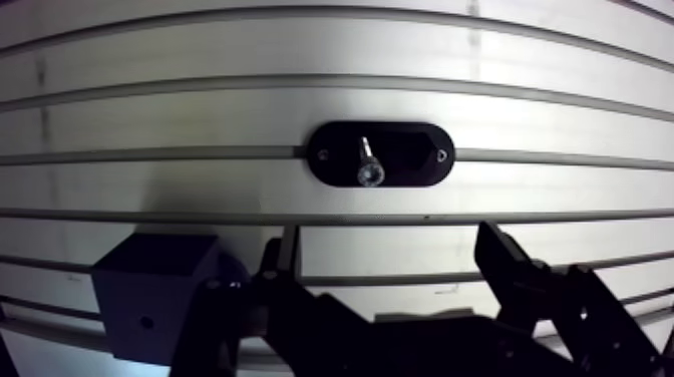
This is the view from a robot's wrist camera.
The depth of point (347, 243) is 11 inches.
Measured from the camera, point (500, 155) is 11 inches away.
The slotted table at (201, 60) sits 10 inches from the camera.
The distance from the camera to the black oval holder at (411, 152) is 10 inches.
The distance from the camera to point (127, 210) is 11 inches.
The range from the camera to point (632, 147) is 11 inches.
